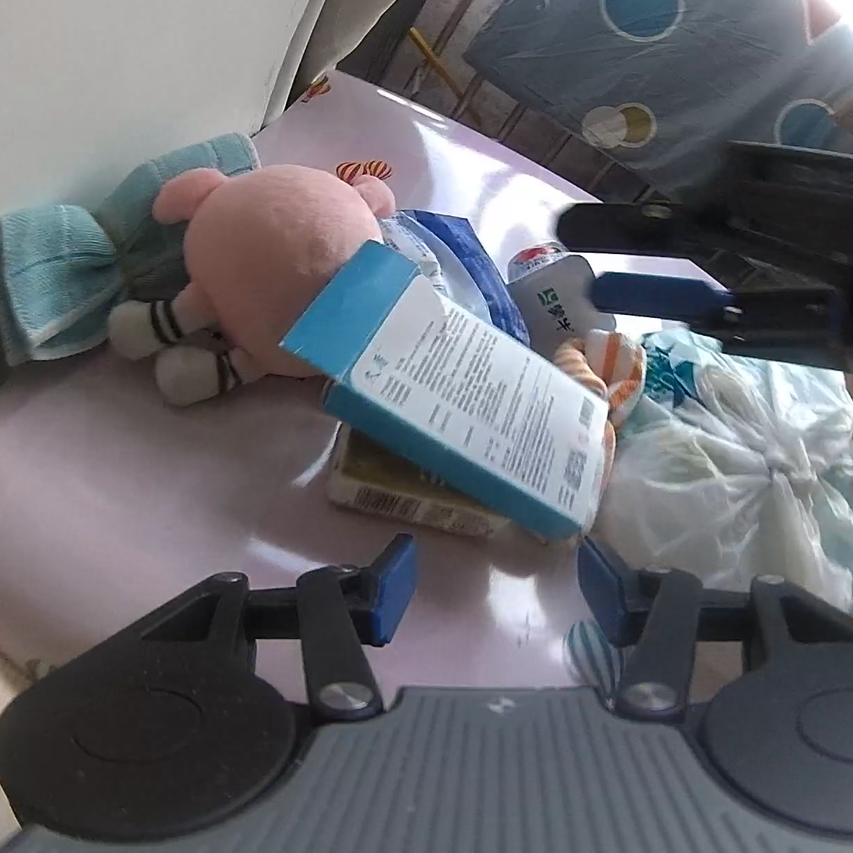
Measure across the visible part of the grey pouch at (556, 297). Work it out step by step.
Real size: about 5.7 cm
Endpoints: (535, 247), (574, 338)
Size in pixels = sqrt((574 - 535)^2 + (338 - 247)^2) = 99 px
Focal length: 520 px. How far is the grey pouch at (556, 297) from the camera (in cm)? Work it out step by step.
Distance = focal length * real size / size in pixels = 520 * 5.7 / 99 = 29.9 cm
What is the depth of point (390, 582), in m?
0.111
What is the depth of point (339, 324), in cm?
16.4
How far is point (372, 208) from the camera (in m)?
0.222
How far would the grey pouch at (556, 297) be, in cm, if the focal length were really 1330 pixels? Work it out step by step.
Distance = focal length * real size / size in pixels = 1330 * 5.7 / 99 = 76.6 cm
